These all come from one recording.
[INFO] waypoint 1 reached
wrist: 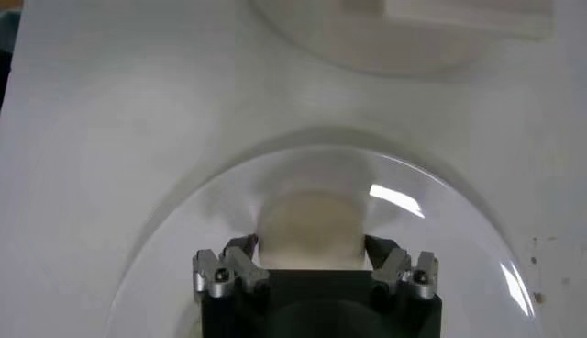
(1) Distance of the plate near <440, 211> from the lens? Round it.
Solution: It's roughly 23 cm from the lens.
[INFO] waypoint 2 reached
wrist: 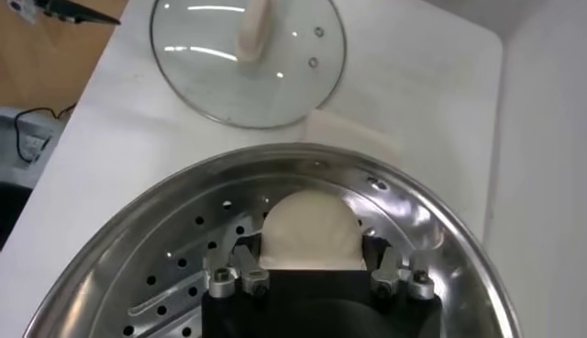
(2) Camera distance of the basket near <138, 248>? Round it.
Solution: It's about 23 cm away.
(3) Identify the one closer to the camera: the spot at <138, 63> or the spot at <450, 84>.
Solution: The spot at <138, 63> is nearer.
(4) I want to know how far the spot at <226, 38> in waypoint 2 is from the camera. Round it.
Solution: 43 cm.
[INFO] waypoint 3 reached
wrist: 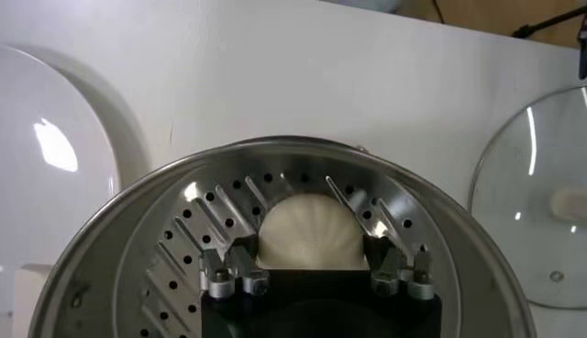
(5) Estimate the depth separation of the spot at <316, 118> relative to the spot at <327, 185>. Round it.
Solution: Approximately 11 cm.
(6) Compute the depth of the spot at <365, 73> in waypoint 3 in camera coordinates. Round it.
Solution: Roughly 36 cm.
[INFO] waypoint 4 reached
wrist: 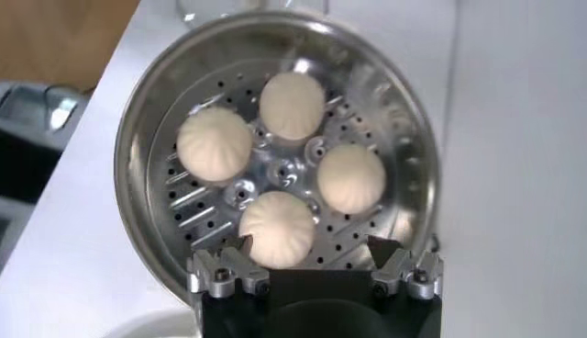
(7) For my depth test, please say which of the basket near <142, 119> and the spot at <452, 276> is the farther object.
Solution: The spot at <452, 276> is further.
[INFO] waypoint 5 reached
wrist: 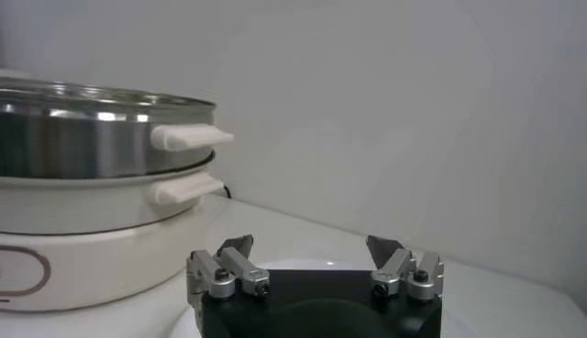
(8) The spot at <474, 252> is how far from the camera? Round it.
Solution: Roughly 51 cm.
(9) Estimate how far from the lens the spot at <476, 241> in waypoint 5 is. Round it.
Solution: Its depth is about 51 cm.
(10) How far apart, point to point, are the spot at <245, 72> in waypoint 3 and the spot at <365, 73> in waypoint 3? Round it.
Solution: ~14 cm
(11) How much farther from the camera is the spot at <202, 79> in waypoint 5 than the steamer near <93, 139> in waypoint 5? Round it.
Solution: About 40 cm.
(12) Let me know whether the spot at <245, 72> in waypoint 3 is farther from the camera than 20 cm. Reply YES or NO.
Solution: YES
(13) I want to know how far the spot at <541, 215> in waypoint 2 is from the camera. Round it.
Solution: It's 38 cm away.
